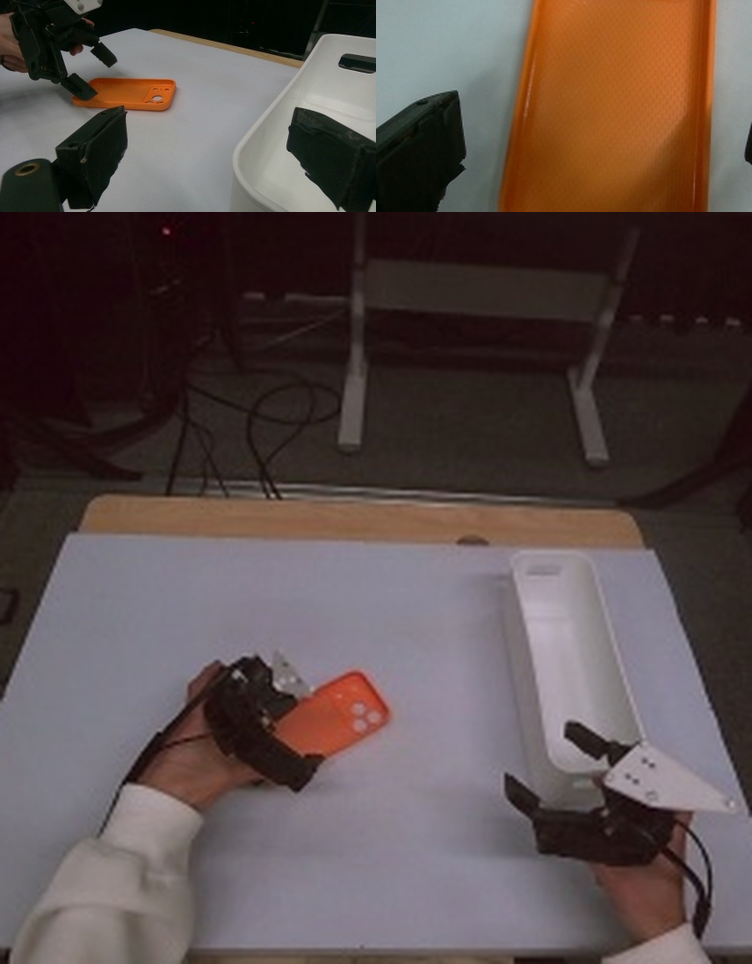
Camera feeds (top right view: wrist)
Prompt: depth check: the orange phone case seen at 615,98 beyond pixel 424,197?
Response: Yes

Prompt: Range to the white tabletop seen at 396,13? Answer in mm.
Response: 143

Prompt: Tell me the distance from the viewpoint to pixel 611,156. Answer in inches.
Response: 4.6

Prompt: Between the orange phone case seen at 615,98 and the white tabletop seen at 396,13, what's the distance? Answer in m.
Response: 0.114

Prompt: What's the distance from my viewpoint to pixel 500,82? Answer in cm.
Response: 12.9

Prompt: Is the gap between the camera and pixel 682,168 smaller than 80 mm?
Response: No

